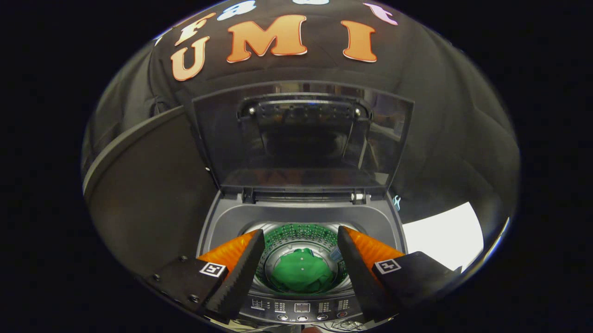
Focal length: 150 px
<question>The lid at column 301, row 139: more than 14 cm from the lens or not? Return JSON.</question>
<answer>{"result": true}</answer>
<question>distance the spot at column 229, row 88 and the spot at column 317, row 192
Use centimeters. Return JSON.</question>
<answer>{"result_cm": 73.4}</answer>
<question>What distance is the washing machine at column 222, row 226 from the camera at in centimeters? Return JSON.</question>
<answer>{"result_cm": 25.5}</answer>
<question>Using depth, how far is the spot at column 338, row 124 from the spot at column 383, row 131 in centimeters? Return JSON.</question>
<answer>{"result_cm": 9.1}</answer>
